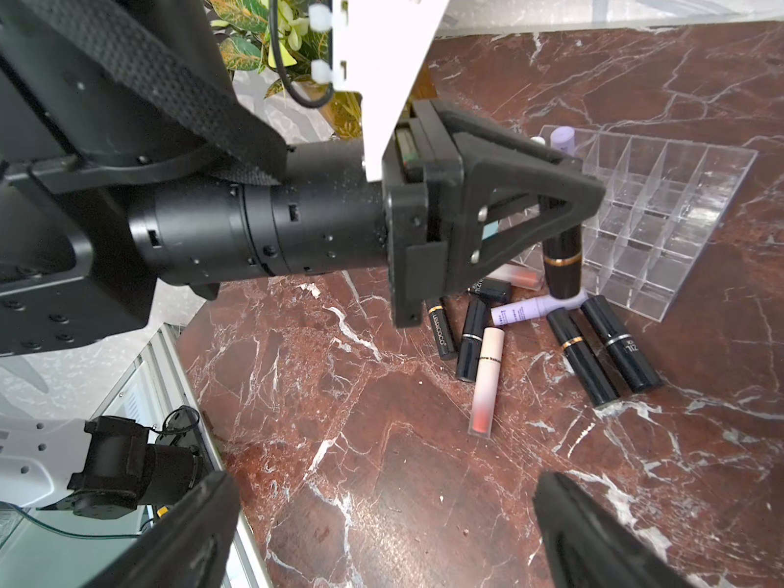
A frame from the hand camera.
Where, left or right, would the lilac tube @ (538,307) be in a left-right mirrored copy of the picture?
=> left
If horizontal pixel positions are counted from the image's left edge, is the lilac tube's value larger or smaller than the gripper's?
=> larger
